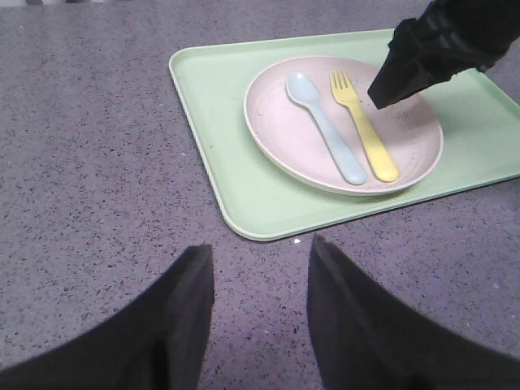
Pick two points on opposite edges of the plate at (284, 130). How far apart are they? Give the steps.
Physical size ~ 19.3 cm
Edges: (244, 101), (441, 150)
Size in the image = sqrt((441 - 244)**2 + (150 - 101)**2) = 203 px
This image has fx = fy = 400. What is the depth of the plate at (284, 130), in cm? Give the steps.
Distance = focal length * physical size / size in the image = 400 * 19.3 / 203 = 38.0 cm
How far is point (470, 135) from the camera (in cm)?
43.8
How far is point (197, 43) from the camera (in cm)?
49.6
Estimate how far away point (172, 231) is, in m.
0.32
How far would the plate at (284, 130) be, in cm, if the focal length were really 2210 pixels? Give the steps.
Distance = focal length * physical size / size in the image = 2210 * 19.3 / 203 = 210.1 cm
